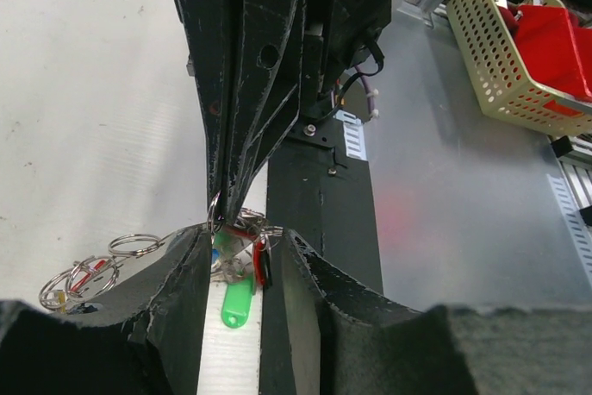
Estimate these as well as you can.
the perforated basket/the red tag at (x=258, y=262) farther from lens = the perforated basket
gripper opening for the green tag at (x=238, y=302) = 2 cm
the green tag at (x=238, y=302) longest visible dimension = 4 cm
